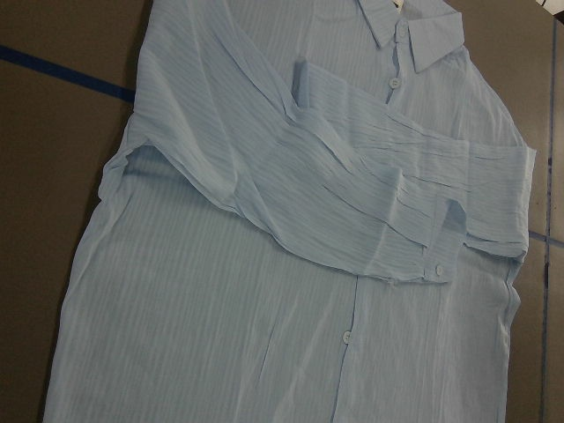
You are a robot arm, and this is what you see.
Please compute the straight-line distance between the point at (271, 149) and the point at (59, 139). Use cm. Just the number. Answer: 18
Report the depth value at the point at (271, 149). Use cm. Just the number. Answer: 39
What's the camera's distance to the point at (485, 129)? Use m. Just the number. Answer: 0.58
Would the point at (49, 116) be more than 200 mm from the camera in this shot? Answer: Yes.
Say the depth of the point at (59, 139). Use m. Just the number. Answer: 0.30
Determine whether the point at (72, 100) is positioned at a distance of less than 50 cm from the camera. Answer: Yes.
